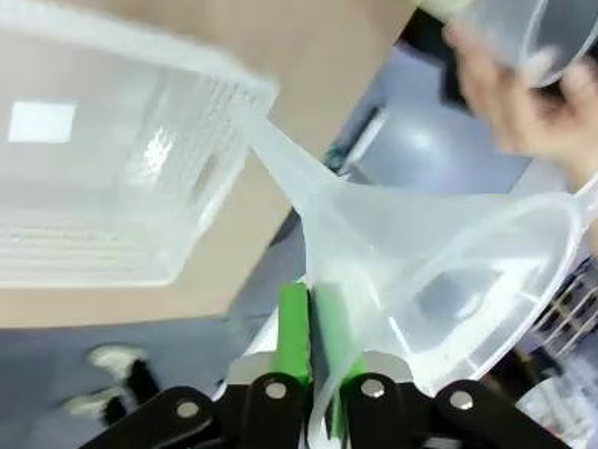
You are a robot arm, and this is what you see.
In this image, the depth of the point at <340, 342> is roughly 12.0 cm.
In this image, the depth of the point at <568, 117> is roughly 35.0 cm.
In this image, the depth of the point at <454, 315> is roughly 15.9 cm.
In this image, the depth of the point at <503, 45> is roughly 29.8 cm.
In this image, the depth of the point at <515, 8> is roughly 27.5 cm.
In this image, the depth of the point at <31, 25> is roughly 27.5 cm.
